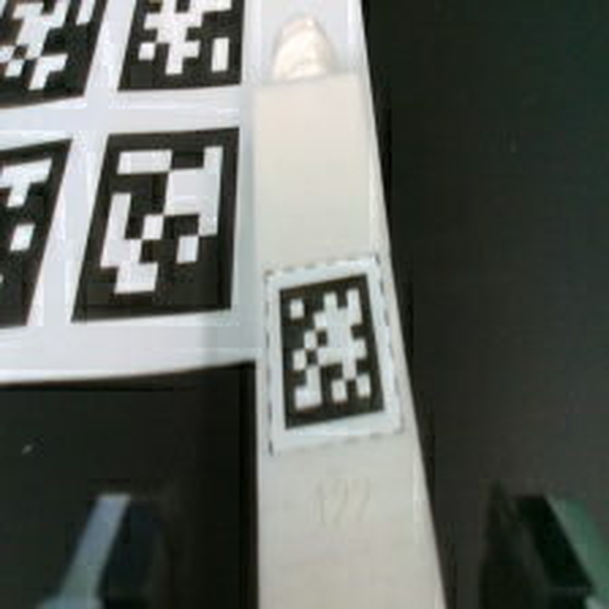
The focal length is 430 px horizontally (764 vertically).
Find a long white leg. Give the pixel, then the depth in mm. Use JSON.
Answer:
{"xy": [333, 349], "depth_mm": 90}

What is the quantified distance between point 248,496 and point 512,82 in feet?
0.434

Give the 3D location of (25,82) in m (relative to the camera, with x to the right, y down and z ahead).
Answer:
(-0.115, -0.049, 0.174)

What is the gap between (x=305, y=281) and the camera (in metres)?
0.097

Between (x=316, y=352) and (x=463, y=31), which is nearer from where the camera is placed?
(x=316, y=352)

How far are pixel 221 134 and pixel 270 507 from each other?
0.334ft

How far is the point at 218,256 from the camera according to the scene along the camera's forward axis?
0.138 meters

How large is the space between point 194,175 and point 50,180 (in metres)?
0.051

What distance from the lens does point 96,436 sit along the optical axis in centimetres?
11.7

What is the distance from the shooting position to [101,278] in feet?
0.446

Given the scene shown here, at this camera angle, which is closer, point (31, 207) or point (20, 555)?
point (20, 555)

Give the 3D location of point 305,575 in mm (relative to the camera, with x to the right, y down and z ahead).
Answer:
(-1, 26, 73)

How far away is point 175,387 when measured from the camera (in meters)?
0.122

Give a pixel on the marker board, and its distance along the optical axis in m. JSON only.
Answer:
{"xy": [110, 164], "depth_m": 0.155}

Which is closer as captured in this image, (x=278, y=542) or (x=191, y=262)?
(x=278, y=542)

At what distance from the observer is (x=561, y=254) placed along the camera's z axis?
5.31 inches

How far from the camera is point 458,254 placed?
0.136m

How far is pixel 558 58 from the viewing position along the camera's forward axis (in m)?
0.170

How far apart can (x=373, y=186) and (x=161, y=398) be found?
0.067m
